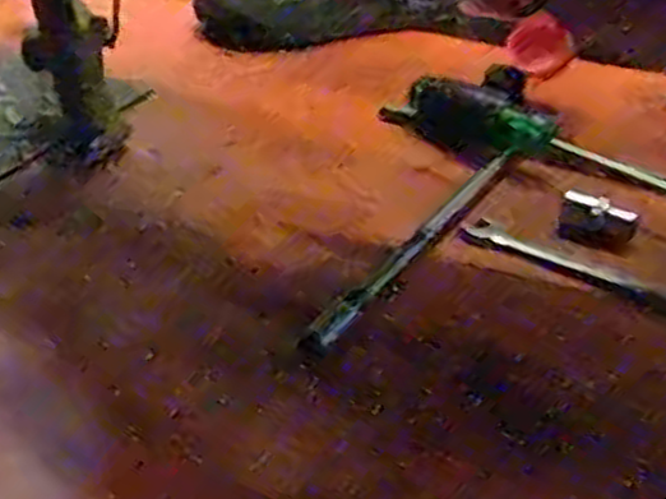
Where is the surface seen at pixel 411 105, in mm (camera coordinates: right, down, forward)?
(53, -97, 671)

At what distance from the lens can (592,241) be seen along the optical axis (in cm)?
54.4

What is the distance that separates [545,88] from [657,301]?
1.072 ft

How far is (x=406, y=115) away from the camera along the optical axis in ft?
2.210

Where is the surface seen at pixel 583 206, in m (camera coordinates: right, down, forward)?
(0.138, -0.024, 0.558)

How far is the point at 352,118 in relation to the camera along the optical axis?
0.674m

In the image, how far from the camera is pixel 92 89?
1.982ft

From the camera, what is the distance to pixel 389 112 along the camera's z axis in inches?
26.68

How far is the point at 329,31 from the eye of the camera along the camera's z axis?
80.5 centimetres

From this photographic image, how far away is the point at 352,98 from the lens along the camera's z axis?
0.704m

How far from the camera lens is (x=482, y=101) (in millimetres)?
641

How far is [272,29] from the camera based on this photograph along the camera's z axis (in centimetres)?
82.5

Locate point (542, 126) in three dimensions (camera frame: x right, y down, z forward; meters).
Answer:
(0.129, -0.076, 0.618)
